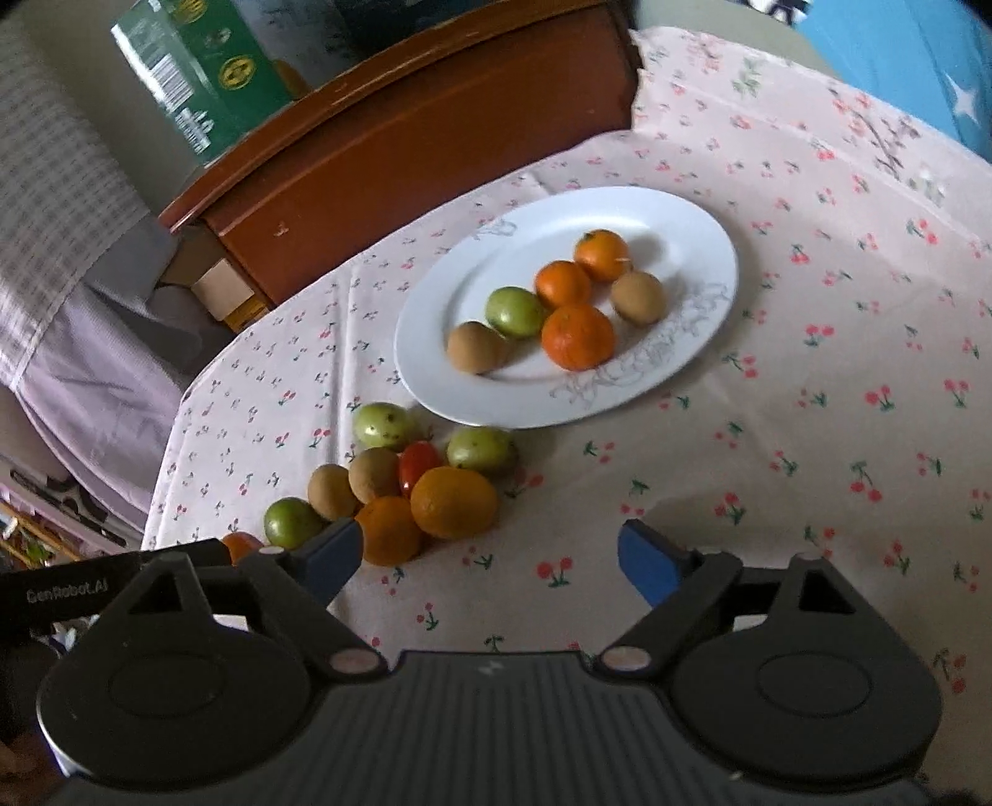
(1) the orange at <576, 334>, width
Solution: 1.3 in.
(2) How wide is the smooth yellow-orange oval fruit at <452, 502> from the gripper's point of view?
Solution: 1.4 in.
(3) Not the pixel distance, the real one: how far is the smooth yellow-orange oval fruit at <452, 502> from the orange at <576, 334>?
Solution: 3.6 in.
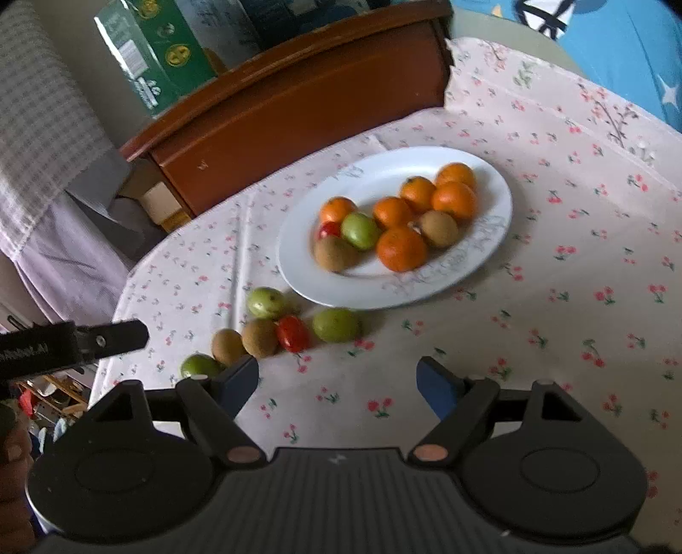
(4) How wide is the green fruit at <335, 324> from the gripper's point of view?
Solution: 0.8 in.
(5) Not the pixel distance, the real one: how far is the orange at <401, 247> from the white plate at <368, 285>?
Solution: 1.4 in.
